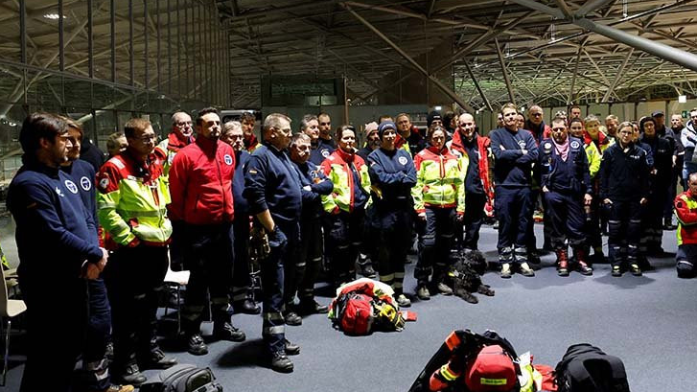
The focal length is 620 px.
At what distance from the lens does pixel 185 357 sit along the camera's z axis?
4919 mm

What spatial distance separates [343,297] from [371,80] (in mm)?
26773

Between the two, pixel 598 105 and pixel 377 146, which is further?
pixel 598 105

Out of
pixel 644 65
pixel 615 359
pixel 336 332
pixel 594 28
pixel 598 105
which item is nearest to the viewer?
pixel 615 359

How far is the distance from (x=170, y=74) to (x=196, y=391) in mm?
8287

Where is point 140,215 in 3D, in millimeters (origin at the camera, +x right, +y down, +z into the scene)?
(-1341, 127, 4223)

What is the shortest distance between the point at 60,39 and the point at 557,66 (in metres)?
28.7

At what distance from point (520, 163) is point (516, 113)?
0.57 meters

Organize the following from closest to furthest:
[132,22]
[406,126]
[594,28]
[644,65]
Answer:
1. [406,126]
2. [132,22]
3. [594,28]
4. [644,65]

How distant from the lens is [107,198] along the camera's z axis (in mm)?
4167

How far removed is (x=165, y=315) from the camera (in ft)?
20.1

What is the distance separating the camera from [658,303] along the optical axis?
5.89 meters

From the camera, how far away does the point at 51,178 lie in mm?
3407

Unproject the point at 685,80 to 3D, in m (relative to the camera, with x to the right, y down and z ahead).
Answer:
(21.80, -7.45, 38.37)

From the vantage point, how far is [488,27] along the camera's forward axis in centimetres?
1860

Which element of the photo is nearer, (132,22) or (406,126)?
(406,126)

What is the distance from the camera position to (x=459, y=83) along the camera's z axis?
1452 inches

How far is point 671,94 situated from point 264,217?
46.8 metres

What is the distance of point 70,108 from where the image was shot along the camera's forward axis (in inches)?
254

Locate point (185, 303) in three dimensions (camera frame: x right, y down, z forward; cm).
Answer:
(-126, 85, 504)

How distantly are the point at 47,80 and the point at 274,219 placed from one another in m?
2.50

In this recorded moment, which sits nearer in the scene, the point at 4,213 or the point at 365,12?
the point at 4,213

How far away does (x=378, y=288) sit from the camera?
5.60 metres
